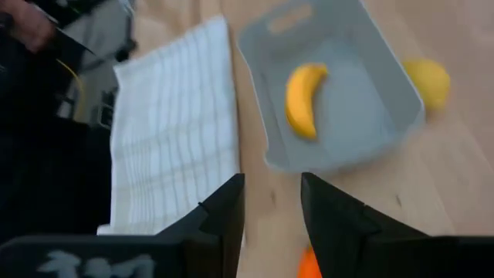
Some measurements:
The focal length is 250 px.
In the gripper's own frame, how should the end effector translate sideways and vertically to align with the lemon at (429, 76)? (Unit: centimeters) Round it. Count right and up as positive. (16, 3)
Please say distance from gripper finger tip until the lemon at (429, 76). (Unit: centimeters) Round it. 22
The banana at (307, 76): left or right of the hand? right
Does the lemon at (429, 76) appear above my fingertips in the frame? yes
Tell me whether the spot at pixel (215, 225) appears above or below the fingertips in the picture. below
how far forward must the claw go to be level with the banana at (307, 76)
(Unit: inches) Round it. 8
